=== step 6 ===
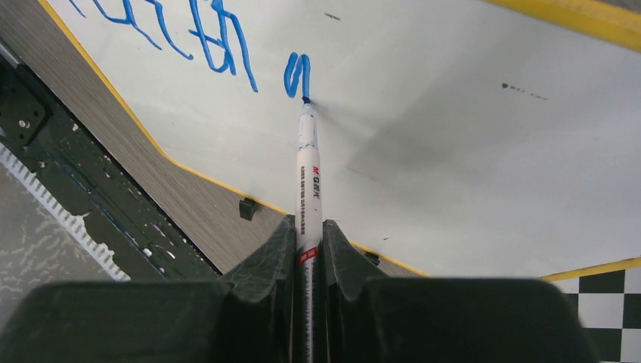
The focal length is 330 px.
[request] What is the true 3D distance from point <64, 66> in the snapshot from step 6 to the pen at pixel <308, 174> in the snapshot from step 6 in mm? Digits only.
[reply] 420
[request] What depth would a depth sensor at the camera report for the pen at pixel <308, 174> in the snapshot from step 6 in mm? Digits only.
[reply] 128
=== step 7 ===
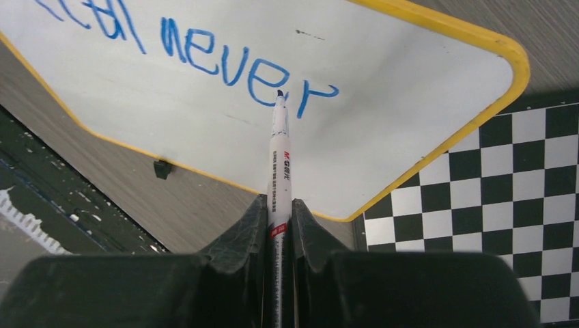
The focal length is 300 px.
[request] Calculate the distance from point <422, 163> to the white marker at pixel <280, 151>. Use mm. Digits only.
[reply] 129
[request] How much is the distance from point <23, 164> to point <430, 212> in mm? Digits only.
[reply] 550
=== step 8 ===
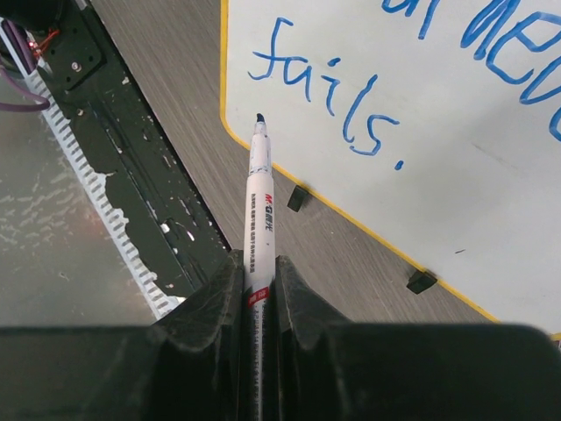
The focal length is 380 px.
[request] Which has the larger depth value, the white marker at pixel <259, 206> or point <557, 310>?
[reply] point <557, 310>
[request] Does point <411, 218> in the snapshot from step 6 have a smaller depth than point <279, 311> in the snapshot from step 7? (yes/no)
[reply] no
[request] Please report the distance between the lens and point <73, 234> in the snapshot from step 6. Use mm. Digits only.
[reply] 435
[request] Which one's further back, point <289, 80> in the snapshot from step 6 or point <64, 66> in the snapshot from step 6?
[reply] point <64, 66> in the snapshot from step 6
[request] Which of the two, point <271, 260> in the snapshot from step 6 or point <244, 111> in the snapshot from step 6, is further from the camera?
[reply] point <244, 111> in the snapshot from step 6
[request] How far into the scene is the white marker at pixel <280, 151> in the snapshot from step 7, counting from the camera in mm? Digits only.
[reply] 134
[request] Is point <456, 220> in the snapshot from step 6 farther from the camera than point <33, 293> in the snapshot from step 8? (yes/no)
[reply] no
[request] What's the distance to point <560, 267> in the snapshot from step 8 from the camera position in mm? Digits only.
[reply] 254
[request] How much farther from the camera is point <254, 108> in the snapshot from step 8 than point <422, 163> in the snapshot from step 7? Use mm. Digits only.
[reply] 121
